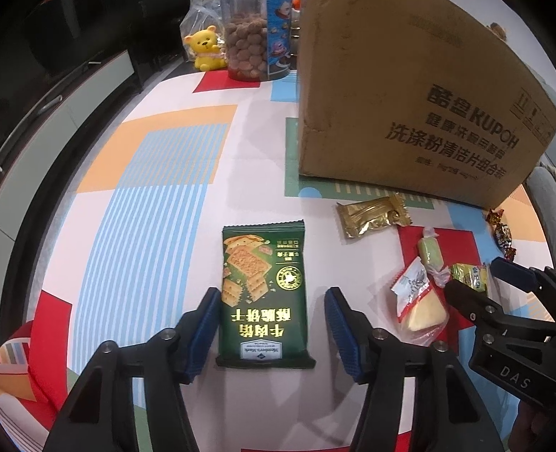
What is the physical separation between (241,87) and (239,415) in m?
0.332

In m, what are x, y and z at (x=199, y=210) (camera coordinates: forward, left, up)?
(0.149, 0.056, 0.011)

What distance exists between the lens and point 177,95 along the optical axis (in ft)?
0.812

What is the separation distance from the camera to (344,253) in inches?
5.29

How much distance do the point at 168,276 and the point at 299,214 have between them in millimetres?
96

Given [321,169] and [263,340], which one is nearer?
[263,340]

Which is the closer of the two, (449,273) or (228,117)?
(449,273)

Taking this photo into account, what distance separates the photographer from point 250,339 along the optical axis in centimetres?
9.8

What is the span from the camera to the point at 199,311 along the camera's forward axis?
91 millimetres

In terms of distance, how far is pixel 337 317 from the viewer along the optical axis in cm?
9.3

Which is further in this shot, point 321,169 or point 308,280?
point 321,169

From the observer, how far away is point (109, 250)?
131 millimetres

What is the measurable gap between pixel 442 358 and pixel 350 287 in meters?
0.073

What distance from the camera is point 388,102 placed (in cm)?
9.5

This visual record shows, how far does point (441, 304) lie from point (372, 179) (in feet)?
0.330

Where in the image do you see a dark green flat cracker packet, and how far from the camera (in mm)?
(263,297), 110 mm

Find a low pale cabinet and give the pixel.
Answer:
(62, 111)

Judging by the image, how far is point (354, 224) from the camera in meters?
0.137

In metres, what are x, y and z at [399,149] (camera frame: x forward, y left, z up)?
(0.122, -0.080, 0.051)
